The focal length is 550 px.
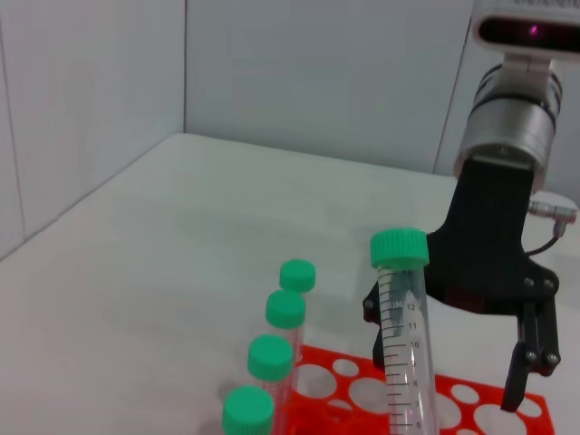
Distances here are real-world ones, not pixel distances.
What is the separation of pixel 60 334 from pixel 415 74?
559 millimetres

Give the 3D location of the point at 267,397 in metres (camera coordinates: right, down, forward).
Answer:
(-0.007, 0.073, 0.228)

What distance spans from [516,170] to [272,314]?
0.181 metres

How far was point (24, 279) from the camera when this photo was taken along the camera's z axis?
1.559ft

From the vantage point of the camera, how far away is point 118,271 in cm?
50.0

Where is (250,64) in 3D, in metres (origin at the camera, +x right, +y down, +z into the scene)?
(-0.048, -0.222, 0.790)

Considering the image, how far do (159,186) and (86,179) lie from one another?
0.087m

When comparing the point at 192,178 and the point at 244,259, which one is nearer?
the point at 244,259

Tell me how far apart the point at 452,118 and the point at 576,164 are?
178 millimetres

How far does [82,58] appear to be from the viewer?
552 millimetres

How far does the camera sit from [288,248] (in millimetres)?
571

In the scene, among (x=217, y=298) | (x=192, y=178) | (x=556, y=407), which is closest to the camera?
(x=556, y=407)

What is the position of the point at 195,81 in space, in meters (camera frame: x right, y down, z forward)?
(-0.131, -0.205, 0.816)

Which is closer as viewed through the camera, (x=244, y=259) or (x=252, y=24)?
(x=244, y=259)

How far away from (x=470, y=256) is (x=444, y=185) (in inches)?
18.09

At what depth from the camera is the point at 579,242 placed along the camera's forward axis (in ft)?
2.161

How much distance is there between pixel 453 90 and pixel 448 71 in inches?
1.06

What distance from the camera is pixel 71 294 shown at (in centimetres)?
46.4

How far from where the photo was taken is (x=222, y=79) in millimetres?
807

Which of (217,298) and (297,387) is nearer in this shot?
(297,387)

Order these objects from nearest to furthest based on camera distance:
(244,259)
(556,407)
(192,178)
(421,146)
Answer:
(556,407), (244,259), (192,178), (421,146)

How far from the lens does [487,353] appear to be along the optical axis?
1.498 feet

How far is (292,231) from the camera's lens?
0.604 metres
